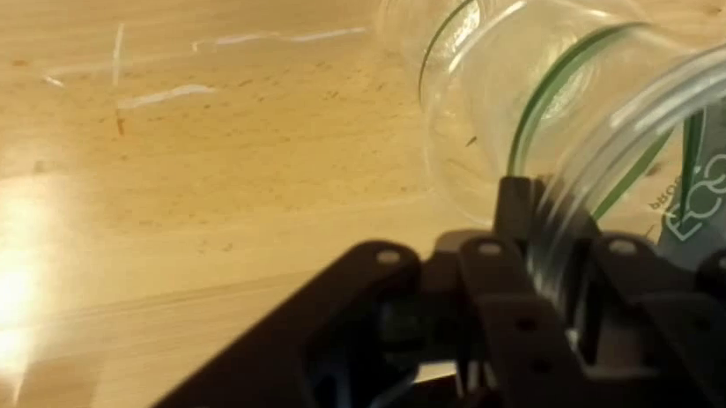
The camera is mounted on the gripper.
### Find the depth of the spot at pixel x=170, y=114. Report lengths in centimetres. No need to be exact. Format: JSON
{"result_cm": 30}

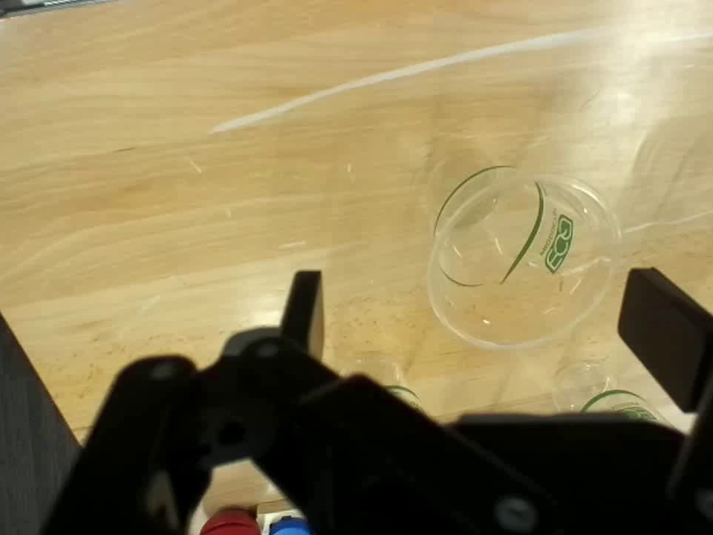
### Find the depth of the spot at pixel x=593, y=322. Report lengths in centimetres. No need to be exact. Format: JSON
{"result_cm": 39}

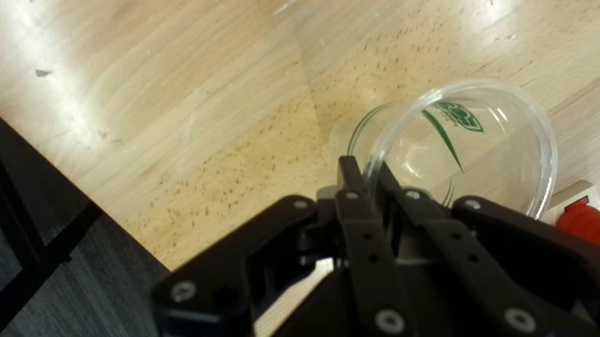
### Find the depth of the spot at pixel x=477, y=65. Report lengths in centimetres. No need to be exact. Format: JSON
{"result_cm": 25}

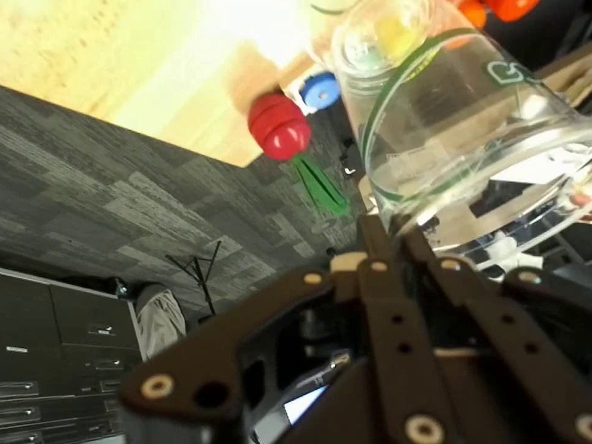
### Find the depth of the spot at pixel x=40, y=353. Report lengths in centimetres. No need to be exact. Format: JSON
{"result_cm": 167}

